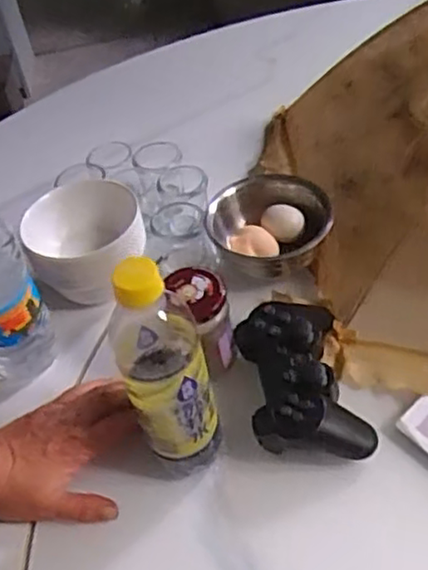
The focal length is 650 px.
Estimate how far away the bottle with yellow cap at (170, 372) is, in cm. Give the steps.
Edge pixels: (127, 257), (194, 461)
True size ~ 15.6 cm
Size in the image = sqrt((194 - 127)**2 + (461 - 257)**2) = 215 px
Depth = focal length * true size / size in the image = 650 * 15.6 / 215 = 47.2 cm
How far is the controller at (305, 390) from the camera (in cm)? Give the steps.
Edge pixels: (278, 300), (336, 457)
True size ~ 14.3 cm
Size in the image = sqrt((336 - 278)**2 + (457 - 300)**2) = 167 px
Depth = focal length * true size / size in the image = 650 * 14.3 / 167 = 55.7 cm
